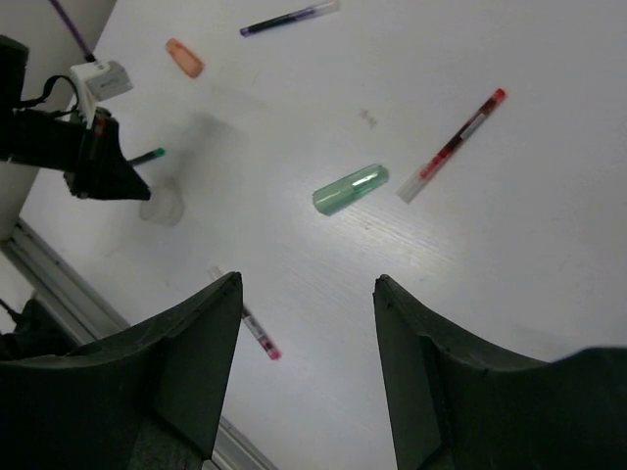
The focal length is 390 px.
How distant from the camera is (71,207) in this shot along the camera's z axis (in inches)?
24.86

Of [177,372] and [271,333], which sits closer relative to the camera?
[177,372]

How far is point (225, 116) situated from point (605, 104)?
16.65 inches

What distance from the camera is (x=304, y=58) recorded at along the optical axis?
0.48 meters

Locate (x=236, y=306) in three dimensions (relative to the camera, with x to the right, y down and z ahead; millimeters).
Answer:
(-32, 28, 142)

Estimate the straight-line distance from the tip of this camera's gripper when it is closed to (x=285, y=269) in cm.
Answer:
29.8

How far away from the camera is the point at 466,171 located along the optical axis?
376 mm

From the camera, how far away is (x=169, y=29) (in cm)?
59.1

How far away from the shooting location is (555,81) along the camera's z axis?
35.4 cm

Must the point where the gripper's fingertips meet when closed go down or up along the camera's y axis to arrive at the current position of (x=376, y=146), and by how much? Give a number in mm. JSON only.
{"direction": "up", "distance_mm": 113}

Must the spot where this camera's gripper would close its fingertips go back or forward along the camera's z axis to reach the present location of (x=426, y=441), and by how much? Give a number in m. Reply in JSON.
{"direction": "back", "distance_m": 0.073}

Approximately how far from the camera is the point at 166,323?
0.309ft

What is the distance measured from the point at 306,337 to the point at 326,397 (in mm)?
65

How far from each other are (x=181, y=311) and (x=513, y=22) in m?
0.42

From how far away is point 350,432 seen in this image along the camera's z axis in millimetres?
385

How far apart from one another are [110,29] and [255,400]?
65.4 centimetres

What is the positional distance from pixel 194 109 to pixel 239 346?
0.33 m

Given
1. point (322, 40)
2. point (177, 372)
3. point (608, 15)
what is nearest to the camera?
point (177, 372)

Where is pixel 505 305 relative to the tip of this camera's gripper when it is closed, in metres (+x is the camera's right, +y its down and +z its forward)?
(0.171, 0.047, 0.195)

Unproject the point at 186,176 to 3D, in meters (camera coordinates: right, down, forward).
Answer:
(-0.187, -0.077, 0.530)

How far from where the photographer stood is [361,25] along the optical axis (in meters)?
0.45

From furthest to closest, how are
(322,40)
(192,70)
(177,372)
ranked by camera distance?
1. (192,70)
2. (322,40)
3. (177,372)

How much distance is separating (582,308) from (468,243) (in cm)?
10.6

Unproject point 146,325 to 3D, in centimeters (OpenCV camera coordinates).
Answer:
(-4.3, 2.3, 9.4)

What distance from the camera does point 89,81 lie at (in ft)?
1.28

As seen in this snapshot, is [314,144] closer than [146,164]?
Yes
